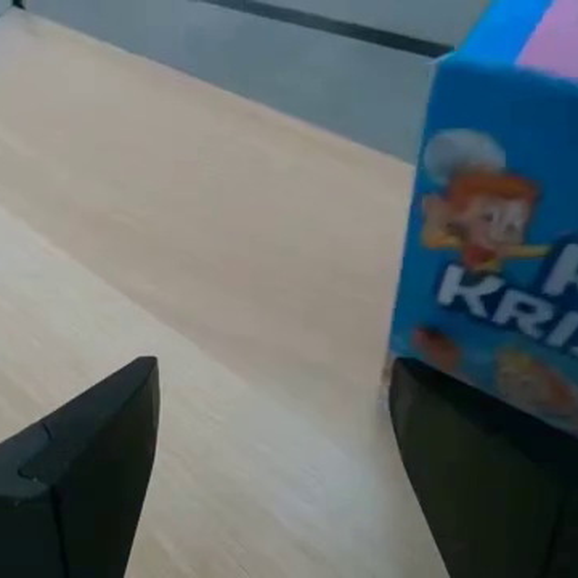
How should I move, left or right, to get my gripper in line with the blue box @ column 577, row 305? right
